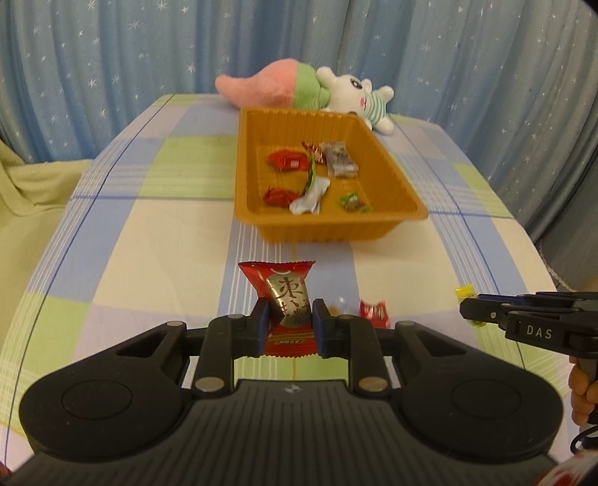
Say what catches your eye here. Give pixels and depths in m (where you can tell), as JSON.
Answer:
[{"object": "tabletop", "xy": [149, 239], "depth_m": 0.314}, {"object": "orange tray", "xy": [329, 228]}, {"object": "red date candy", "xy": [286, 299], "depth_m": 0.150}]

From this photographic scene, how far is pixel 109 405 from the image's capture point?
0.04 m

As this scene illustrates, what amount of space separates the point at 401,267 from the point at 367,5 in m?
0.65

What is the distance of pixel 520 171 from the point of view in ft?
3.07

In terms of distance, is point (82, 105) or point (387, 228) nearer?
point (387, 228)

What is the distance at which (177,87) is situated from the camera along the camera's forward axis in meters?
0.67

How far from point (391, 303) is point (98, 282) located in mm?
336

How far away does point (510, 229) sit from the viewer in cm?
40.5

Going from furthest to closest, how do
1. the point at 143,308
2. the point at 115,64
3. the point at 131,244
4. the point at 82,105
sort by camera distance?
the point at 82,105 > the point at 115,64 > the point at 131,244 > the point at 143,308

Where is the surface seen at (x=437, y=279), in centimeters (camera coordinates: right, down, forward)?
(18.6, 5.4, 31.9)

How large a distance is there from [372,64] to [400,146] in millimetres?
334

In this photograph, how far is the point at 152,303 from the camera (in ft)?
0.85

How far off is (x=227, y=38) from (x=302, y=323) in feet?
2.44

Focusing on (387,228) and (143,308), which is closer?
(143,308)

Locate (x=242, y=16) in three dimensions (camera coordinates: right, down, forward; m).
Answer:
(-0.129, -0.573, 0.549)

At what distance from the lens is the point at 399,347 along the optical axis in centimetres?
8.6

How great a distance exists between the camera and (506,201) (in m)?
1.05

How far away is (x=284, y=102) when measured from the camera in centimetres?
47.5
